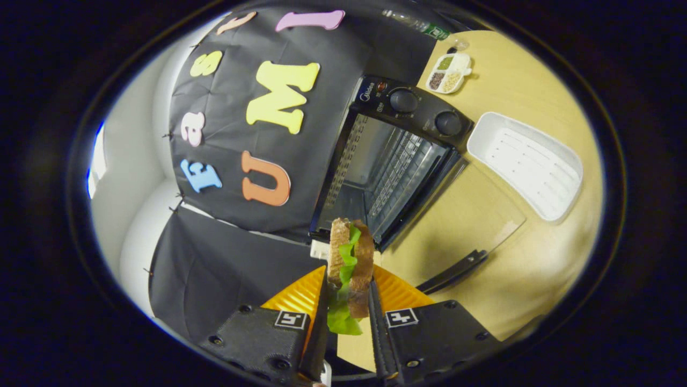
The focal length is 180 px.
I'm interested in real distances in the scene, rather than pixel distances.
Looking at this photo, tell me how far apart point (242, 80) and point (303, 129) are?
16.83 inches

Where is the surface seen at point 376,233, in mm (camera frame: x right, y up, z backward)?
(70, -88, -364)

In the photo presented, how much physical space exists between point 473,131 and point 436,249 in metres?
0.192

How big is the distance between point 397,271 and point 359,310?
0.801 ft

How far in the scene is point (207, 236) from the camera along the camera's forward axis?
85.0cm

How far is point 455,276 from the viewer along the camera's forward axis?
0.148 metres

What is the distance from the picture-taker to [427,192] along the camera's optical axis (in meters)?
0.249

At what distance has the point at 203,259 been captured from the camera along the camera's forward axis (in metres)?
0.868

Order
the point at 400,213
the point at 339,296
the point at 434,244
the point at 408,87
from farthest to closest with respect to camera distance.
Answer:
1. the point at 400,213
2. the point at 434,244
3. the point at 408,87
4. the point at 339,296

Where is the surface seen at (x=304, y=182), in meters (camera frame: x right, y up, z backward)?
(-0.195, 0.079, -0.829)

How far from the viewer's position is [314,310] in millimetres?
71

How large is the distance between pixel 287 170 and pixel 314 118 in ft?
1.014

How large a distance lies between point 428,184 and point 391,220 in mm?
114

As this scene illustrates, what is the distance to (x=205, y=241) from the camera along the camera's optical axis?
85.0cm

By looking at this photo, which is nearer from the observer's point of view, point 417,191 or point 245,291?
point 417,191

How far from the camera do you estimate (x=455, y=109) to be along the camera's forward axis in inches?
6.81

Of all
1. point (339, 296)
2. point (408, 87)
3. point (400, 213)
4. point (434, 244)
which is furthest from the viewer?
point (400, 213)

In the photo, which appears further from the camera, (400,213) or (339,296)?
(400,213)

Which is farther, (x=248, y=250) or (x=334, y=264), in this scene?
(x=248, y=250)

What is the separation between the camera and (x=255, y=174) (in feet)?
2.679

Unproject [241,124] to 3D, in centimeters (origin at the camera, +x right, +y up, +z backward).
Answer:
(-47.7, 37.8, -63.5)

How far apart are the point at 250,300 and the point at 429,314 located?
1.262m

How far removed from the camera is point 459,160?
8.65 inches
